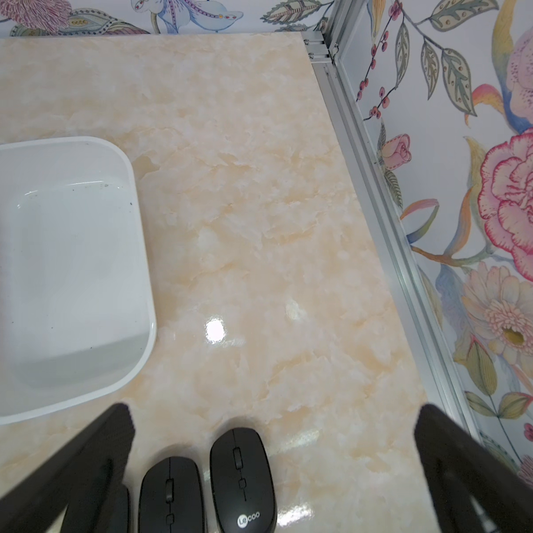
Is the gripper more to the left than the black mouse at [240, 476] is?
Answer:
no
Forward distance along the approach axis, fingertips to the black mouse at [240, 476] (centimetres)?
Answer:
approximately 10.4 centimetres
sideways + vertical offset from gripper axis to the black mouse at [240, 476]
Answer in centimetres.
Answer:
3.3 centimetres left and 21.5 centimetres down
